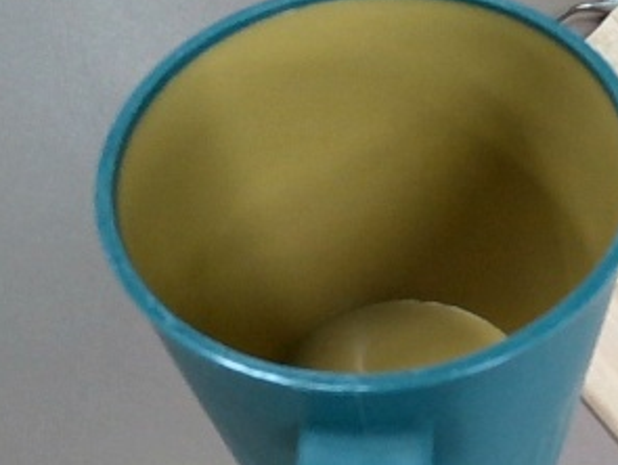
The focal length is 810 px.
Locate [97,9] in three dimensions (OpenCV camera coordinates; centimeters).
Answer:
(-11.8, -12.6, 50.3)

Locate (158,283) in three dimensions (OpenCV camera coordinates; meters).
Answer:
(-0.023, 0.008, 0.131)

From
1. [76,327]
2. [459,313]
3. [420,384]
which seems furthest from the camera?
[76,327]

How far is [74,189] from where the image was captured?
47.1 centimetres

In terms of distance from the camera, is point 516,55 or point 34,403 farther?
point 34,403

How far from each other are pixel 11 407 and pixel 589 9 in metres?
0.389

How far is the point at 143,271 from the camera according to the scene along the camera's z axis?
12.4 cm

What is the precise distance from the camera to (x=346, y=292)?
0.197 metres

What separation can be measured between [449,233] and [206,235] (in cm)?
5.3

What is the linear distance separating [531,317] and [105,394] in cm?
31.2

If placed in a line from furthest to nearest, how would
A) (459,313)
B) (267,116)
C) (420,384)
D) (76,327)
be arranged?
(76,327)
(459,313)
(267,116)
(420,384)

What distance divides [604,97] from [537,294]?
5.6 cm

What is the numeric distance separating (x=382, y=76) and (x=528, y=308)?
0.060m

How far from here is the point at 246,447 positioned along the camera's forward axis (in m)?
0.121

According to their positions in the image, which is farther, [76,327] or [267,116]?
[76,327]

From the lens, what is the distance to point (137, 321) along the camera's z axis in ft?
1.462

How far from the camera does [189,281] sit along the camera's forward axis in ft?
0.486

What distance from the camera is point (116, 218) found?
0.394ft

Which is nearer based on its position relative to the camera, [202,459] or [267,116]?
[267,116]

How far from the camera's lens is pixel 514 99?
139mm

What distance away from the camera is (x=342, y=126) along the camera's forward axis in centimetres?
15.8

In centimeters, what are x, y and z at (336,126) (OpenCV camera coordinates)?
(0.6, -2.0, 15.8)
